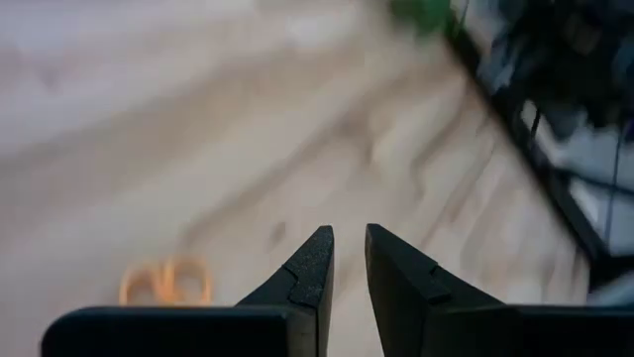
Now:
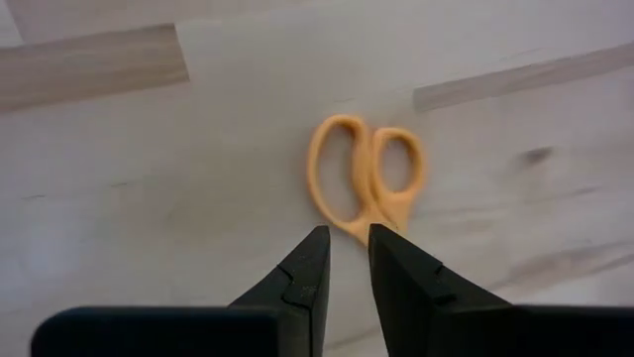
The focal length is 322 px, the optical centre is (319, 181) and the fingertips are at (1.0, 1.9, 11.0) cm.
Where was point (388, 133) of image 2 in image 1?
[173, 264]
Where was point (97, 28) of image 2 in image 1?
out of view
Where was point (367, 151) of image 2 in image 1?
[163, 284]
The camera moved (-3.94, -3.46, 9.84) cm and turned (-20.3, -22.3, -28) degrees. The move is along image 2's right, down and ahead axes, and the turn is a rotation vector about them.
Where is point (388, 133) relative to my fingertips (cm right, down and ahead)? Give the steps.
In image 1: (173, 264)
Lens distortion: small
With the camera's turn undone = (173, 264) rotated by (20.3, 22.3, 28) degrees = (311, 107)
Shift in x = 311 - 388 = -77 px
Pixels from centre = 311 - 319 = -8 px
Depth = (focal length × move right - pixels from centre × move ahead) / shift = (322 × (-3.94) - (-8) × 9.84) / (-77) = (-1268.68 - (-78.72)) / (-77) = -1189.96 / (-77) = 15.5 cm
Right of the camera = (x - centre x) × depth / focal length = (388 - 319) × 15.5 / 322 = 3.3 cm
Down from the camera = (y - centre y) × depth / focal length = (133 - 181) × 15.5 / 322 = -2.3 cm
From the fingertips = (right, down, depth) - fingertips = (3.3, -2.3, 15.5) - (1.0, 1.9, 11.0) = (2.3, -4.2, 4.5) cm
Would closing now pinch that exact spot? no
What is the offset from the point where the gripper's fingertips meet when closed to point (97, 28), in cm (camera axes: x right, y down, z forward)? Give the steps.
In image 1: out of view, so can't triangulate
Depth ≈ 11.9 cm
Right of the camera ≈ -8.3 cm
Down from the camera ≈ -5.8 cm
From the fingertips = (right, down, depth) - fingertips = (-8.3, -5.8, 11.9) - (1.0, 1.9, 11.0) = (-9.3, -7.7, 0.9) cm
Would closing now pinch that exact spot? no
